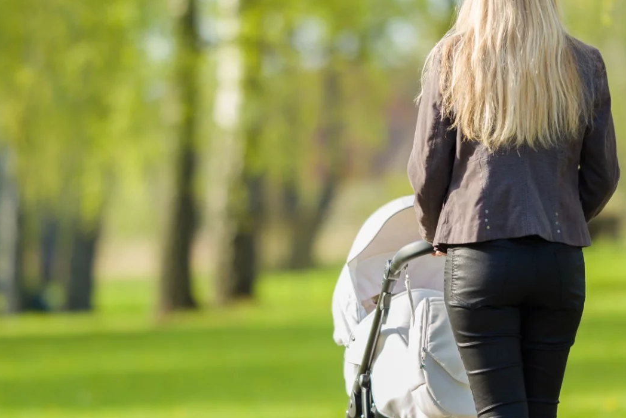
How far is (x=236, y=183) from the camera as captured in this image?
50818 mm

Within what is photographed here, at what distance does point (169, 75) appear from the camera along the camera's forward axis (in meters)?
48.9

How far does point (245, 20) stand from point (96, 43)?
7.58 feet

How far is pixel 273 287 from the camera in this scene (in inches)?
2788

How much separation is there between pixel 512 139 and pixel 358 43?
1698 inches

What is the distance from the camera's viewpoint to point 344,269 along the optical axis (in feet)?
40.1

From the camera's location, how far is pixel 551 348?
35.0 ft

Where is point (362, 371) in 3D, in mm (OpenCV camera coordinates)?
(186, 605, 11719)

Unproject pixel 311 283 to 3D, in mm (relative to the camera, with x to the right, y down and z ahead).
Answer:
(-35, 1725, 73309)

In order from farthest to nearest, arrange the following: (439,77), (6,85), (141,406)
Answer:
(6,85), (141,406), (439,77)

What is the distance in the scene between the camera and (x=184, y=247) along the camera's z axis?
168 feet

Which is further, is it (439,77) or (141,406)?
(141,406)

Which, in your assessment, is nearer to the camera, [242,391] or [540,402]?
[540,402]

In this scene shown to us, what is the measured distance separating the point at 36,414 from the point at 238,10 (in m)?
19.0

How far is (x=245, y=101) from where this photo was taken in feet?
161

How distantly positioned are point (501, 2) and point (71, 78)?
3714 centimetres

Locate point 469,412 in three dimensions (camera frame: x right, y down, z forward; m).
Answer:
(0.55, 0.71, 11.02)

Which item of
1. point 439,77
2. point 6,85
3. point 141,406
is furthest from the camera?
point 6,85

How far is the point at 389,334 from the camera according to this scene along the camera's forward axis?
37.5ft

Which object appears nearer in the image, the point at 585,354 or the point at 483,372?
the point at 483,372

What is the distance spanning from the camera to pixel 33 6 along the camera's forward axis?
4489 centimetres

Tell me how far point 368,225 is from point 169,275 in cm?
3921

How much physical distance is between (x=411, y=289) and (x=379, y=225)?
53cm
